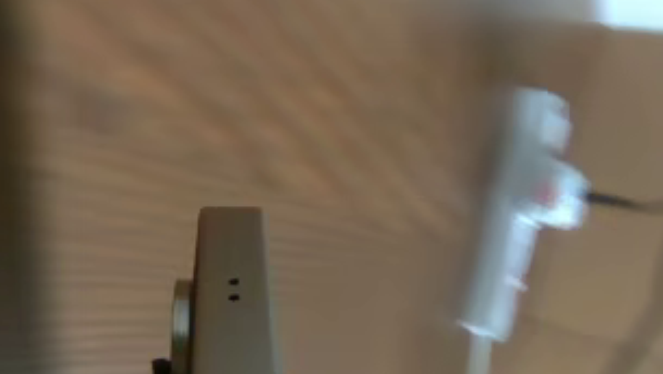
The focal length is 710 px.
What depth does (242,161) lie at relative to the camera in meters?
0.227

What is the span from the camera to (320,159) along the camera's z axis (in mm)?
282

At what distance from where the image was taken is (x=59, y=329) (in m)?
0.165

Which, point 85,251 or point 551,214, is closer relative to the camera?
point 85,251

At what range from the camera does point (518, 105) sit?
615mm

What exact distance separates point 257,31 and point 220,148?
0.039m

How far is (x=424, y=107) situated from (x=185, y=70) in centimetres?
22.4

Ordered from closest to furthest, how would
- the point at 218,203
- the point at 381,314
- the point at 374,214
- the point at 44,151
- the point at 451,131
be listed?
the point at 44,151, the point at 218,203, the point at 374,214, the point at 381,314, the point at 451,131

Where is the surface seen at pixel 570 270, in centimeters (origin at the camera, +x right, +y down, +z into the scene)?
(31.2, 11.1, 98.8)

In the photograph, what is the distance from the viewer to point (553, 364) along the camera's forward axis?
979mm

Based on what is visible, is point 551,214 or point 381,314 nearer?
point 381,314

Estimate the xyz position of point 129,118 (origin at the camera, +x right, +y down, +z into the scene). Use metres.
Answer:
(-0.051, -0.017, 0.172)

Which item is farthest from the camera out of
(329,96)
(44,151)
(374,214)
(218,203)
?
(374,214)

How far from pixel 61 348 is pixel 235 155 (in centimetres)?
8.3

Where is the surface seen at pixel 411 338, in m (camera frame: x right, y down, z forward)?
(0.051, 0.099, 0.477)

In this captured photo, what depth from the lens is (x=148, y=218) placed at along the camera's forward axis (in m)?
0.188

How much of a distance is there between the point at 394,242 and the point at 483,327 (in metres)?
0.241

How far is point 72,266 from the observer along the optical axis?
16.5 cm

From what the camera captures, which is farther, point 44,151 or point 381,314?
point 381,314

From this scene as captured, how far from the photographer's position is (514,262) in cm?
61.6

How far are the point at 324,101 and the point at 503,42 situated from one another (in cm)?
29.5

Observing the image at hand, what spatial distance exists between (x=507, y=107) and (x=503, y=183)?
6.2 centimetres

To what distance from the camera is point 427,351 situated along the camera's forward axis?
1.718 feet
